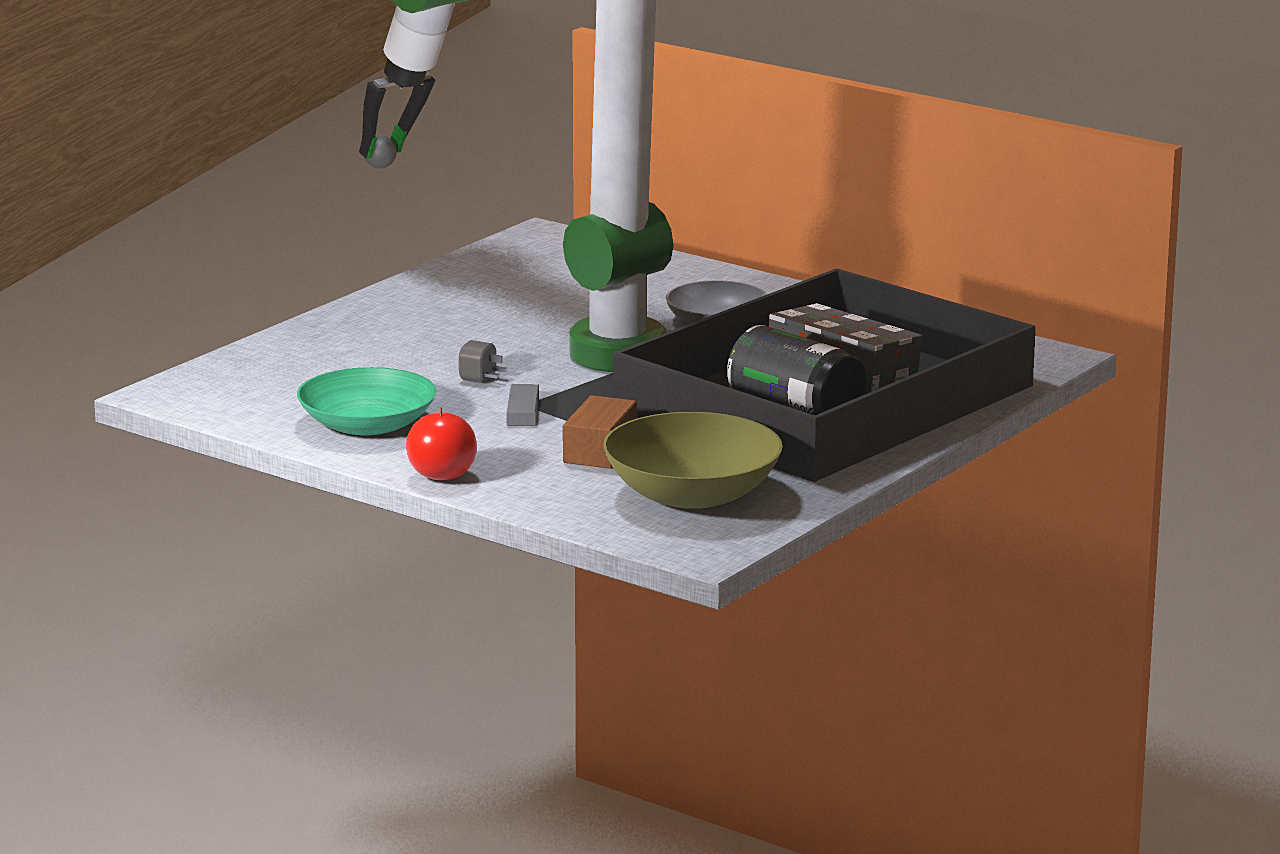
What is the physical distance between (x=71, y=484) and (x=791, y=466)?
8.322 ft

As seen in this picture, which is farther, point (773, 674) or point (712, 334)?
point (773, 674)

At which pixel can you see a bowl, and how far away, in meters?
(692, 457), 3.932 meters

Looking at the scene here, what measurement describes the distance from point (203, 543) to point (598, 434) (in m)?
2.139

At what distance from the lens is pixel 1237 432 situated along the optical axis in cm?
642.3

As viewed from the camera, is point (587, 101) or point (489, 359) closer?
point (489, 359)

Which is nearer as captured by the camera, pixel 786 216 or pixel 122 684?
pixel 786 216

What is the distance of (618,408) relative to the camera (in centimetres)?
398.2

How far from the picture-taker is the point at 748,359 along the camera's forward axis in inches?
159.93

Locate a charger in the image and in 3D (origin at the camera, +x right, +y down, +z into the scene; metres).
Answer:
(479, 362), at (-0.187, -0.075, 4.162)

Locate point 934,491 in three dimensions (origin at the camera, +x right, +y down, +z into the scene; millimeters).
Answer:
(382, 84, 4628)

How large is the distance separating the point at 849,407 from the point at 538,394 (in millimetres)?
403

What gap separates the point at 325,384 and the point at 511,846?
1093 millimetres

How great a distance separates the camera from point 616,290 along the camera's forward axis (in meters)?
4.203

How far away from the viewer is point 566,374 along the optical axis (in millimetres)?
4212

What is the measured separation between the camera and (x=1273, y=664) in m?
5.524

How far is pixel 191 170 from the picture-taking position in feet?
25.519

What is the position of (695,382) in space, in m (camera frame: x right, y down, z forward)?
(0.062, -0.050, 3.989)

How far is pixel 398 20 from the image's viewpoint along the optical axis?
4394mm
